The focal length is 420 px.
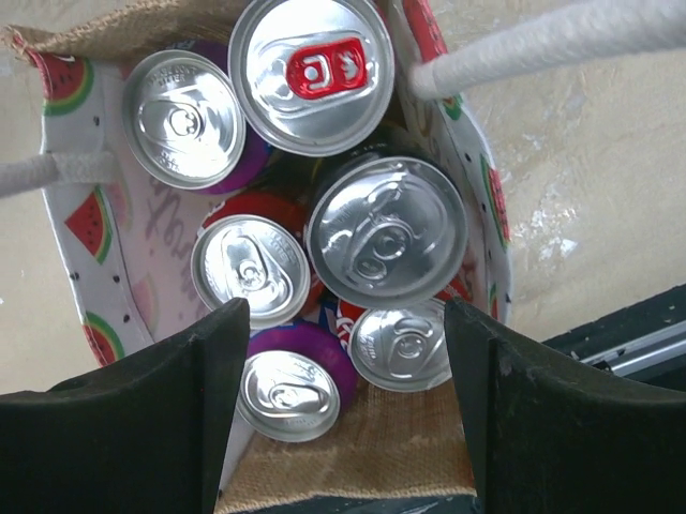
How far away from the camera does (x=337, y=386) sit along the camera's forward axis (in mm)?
202

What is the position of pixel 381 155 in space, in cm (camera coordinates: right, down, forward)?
(1.0, -3.5, 13.9)

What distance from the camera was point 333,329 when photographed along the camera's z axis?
207 mm

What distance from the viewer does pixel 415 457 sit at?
0.18 metres

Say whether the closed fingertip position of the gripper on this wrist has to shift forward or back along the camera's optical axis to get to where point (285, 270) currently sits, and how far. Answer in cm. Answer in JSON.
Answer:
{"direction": "forward", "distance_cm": 3.3}

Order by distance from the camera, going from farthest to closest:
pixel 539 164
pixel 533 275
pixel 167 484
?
1. pixel 533 275
2. pixel 539 164
3. pixel 167 484

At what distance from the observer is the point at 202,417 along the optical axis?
10.2 centimetres

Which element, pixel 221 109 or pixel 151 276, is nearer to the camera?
pixel 221 109

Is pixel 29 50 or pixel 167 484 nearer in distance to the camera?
pixel 167 484

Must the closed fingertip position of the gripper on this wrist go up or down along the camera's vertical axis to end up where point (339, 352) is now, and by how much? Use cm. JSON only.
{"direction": "down", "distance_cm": 2.8}

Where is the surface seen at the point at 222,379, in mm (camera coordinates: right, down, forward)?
(-36, 33, 117)

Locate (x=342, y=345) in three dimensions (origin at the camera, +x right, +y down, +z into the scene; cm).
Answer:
(-0.4, 4.0, 20.6)

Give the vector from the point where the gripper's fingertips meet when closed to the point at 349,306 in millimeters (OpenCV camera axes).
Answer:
(1, 4, 40)

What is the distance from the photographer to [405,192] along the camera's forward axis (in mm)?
140

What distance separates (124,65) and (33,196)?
0.21 meters

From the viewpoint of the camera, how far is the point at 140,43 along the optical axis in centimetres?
15.5

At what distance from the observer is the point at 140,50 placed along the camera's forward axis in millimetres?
162

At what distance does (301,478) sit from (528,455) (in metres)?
0.14

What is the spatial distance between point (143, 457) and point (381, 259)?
3.75 inches

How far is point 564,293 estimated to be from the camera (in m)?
0.29

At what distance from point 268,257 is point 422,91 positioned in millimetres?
93

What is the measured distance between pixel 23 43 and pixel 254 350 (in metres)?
0.14

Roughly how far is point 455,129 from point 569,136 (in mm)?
162

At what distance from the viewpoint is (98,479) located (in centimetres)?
6.3

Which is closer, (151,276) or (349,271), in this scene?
(349,271)

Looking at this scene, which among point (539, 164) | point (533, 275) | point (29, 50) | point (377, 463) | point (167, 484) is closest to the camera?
point (167, 484)

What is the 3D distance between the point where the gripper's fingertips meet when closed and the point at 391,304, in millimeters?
17
